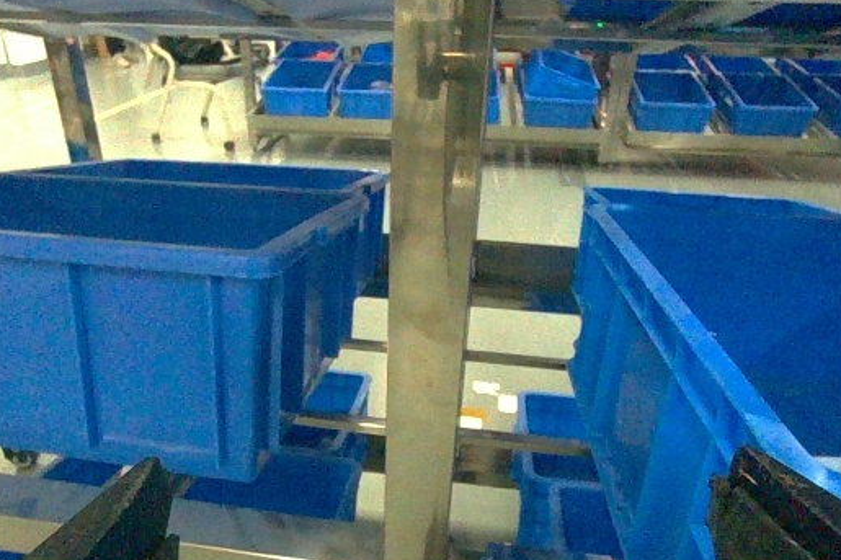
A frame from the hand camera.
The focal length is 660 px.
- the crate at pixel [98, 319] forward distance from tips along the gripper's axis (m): 0.32
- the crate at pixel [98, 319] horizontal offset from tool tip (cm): left: 21
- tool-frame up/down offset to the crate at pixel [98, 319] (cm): down: 15
